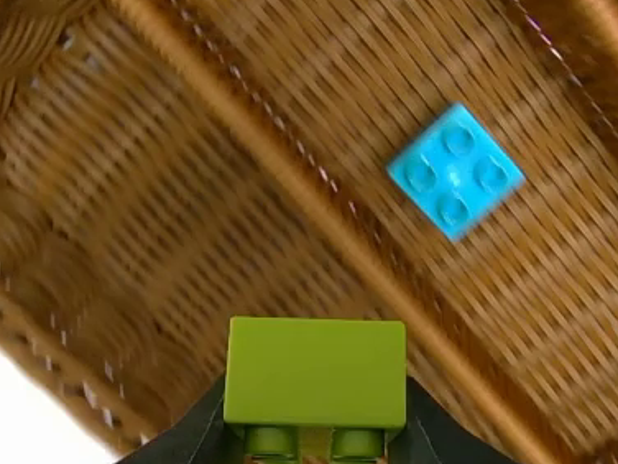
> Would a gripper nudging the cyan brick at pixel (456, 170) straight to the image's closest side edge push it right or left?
Right.
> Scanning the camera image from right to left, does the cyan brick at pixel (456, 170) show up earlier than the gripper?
Yes.
